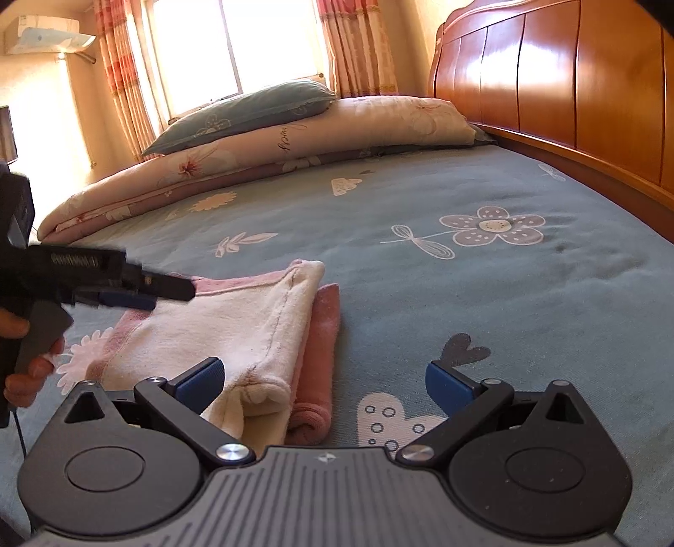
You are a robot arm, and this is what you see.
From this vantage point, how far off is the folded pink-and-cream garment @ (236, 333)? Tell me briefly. The folded pink-and-cream garment @ (236, 333) has a depth from the camera of 24.1 centimeters.
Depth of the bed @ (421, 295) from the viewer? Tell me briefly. The estimated depth of the bed @ (421, 295) from the camera is 29.4 centimeters.
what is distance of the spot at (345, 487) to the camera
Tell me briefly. The camera sees the spot at (345, 487) at a depth of 4.6 centimeters.
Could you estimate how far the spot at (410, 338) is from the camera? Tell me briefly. In camera coordinates, the spot at (410, 338) has a depth of 25.0 centimeters.
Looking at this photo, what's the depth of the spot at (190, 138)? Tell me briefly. The spot at (190, 138) sits 91.0 centimeters from the camera.
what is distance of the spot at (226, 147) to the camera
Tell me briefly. From the lens, the spot at (226, 147) is about 86.5 centimeters away.
